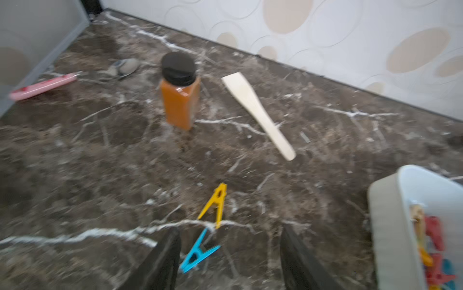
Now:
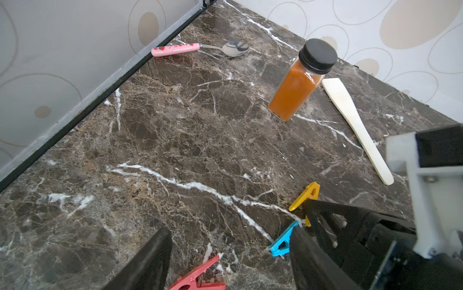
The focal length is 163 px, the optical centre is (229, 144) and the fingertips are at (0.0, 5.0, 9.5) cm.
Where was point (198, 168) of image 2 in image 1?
[91, 213]
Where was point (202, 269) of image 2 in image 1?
out of view
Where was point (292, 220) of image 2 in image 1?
[203, 228]
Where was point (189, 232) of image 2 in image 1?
[89, 286]
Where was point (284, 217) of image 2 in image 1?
[195, 228]
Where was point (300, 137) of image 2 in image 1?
[206, 142]
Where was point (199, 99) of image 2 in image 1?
[85, 135]
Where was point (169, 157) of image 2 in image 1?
[53, 214]
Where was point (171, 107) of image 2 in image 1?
[49, 155]
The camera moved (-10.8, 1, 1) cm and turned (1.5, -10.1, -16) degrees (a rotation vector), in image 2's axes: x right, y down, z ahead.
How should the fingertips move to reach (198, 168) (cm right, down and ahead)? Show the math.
In image 1: (91, 213)
Lens distortion: small
With the camera's turn undone = (91, 213) rotated by (-1.5, 10.1, 16) degrees = (121, 177)
Parallax in x = 121 - 198 = -77 px
Pixels from centre = 121 - 229 = -108 px
Depth = (focal length · move right - pixels from centre · move ahead) / parallax = (163 · (-10.8) - (-108) · 1) / (-77) = (-1760.4 - (-108)) / (-77) = -1652.4 / (-77) = 21.5 cm
Right of the camera ≈ -4.1 cm
Down from the camera ≈ 3.0 cm
Offset = (right, down, depth) - fingertips = (-4.1, 3.0, 21.5) - (0.0, 5.0, 9.5) = (-4.1, -2.0, 12.0) cm
Between the fingers? no
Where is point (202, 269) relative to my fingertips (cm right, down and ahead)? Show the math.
In image 1: out of view, so can't triangulate
Estimated depth ≈ 16.7 cm
Right of the camera ≈ -2.8 cm
Down from the camera ≈ 12.0 cm
Offset = (right, down, depth) - fingertips = (-2.8, 12.0, 16.7) - (0.0, 5.0, 9.5) = (-2.8, 7.0, 7.2) cm
Between the fingers? no
